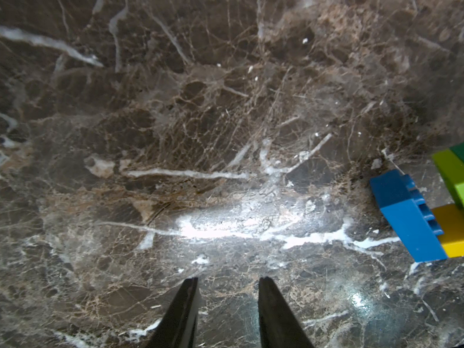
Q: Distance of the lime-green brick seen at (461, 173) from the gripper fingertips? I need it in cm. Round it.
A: approximately 15 cm
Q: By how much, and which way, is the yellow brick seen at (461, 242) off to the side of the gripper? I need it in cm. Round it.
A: 16 cm right
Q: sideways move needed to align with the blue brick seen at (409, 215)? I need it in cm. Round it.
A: 12 cm right
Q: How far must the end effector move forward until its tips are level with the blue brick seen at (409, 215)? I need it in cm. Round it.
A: approximately 5 cm
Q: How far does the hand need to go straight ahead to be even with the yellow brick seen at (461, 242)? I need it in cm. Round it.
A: approximately 4 cm
